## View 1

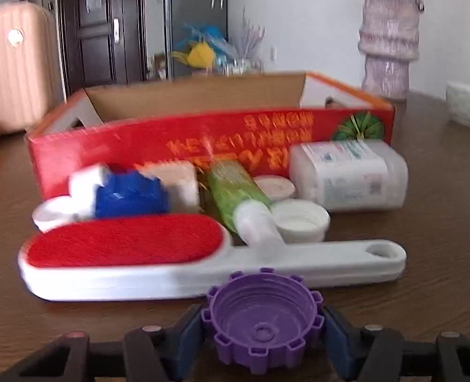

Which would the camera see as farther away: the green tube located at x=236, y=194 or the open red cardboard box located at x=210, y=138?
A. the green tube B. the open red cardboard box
B.
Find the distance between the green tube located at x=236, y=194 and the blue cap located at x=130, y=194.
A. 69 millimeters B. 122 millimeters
A.
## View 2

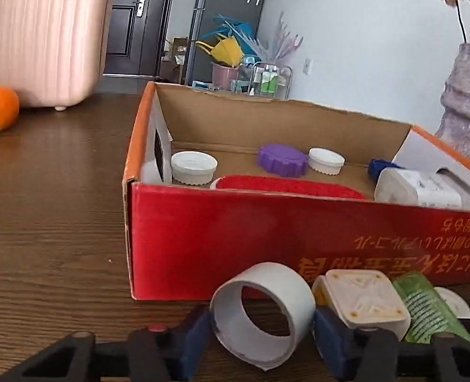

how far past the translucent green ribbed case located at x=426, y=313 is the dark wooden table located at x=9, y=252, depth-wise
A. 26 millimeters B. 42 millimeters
A.
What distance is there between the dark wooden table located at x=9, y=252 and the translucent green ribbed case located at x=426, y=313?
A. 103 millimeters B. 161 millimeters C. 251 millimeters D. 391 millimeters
C.
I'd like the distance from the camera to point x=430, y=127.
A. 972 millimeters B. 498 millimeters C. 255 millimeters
A.
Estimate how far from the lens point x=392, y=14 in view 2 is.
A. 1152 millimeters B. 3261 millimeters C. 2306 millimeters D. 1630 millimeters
A.
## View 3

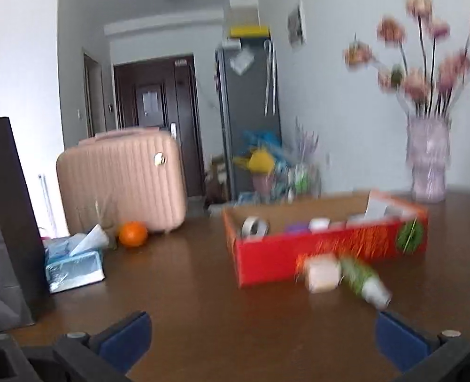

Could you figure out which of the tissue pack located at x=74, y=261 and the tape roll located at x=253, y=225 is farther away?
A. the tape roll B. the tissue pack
A.
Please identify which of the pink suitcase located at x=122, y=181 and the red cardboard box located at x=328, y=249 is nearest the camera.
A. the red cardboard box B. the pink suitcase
A.
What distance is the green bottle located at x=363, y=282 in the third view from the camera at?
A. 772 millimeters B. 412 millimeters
B.
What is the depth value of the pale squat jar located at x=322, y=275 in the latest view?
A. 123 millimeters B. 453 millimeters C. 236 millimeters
B.
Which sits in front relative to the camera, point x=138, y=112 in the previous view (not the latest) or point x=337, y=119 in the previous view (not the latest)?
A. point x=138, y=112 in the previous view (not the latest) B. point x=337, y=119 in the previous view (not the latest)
A.
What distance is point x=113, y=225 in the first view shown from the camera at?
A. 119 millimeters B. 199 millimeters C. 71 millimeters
B.
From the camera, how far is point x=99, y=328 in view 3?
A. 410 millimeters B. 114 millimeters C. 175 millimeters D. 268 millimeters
A.
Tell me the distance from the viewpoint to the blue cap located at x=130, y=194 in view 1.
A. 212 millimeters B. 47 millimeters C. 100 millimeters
A.
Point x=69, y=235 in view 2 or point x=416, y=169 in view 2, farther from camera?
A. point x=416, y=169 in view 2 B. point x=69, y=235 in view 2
A.
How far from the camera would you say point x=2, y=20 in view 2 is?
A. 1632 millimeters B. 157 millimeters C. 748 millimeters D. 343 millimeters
D.
